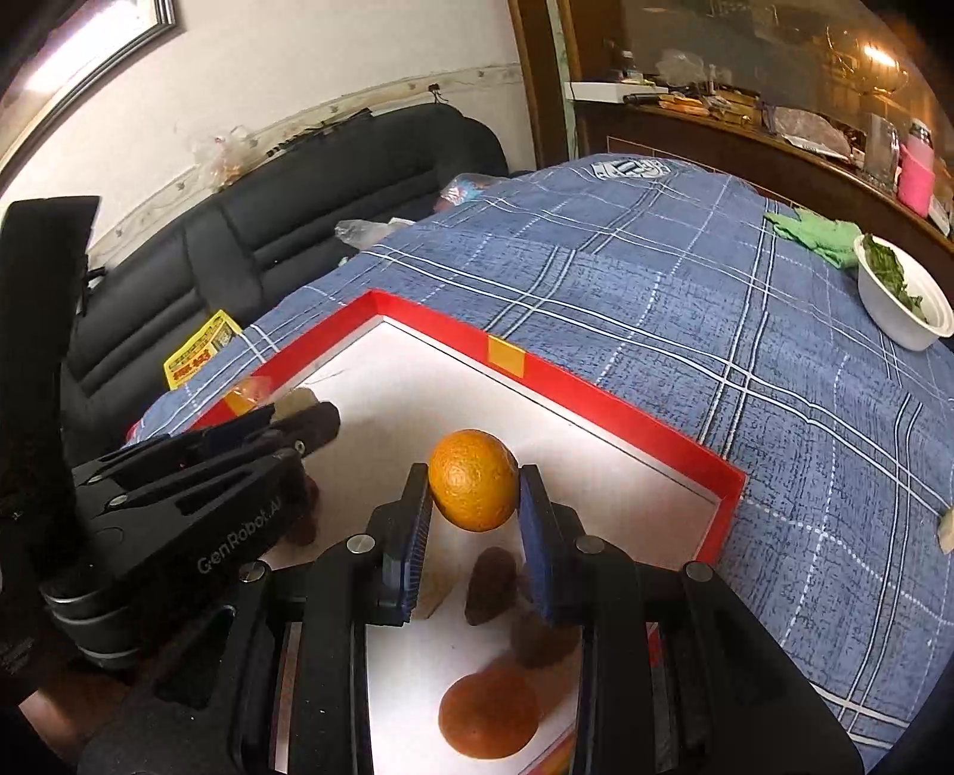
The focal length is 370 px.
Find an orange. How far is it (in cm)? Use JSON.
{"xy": [474, 479], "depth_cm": 10.1}
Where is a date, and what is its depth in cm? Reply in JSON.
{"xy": [492, 582], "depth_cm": 13.3}
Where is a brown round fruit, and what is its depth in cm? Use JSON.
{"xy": [543, 638], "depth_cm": 11.4}
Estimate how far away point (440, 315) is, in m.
0.22
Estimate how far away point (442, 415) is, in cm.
19.7
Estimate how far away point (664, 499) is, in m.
0.14
